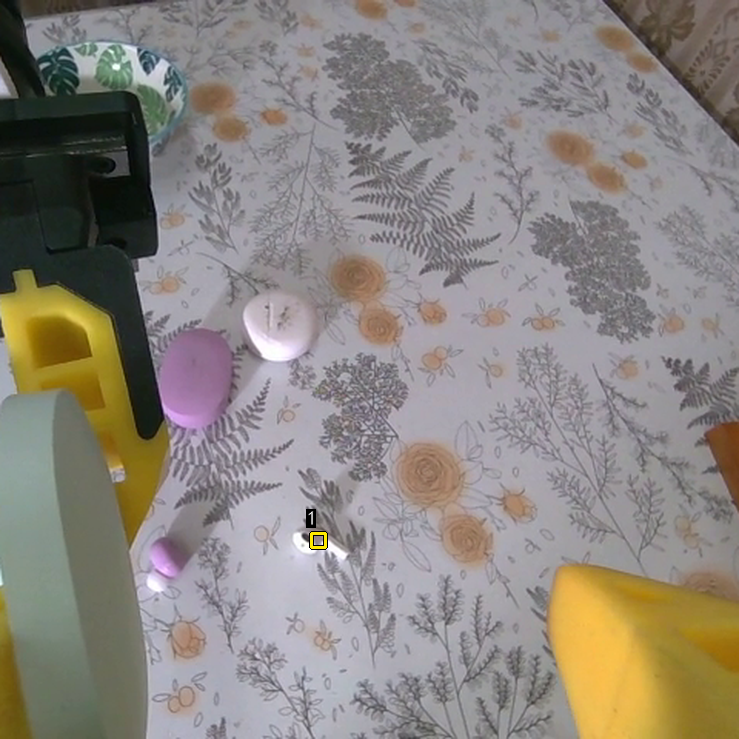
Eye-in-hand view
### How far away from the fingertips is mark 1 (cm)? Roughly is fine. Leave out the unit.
25

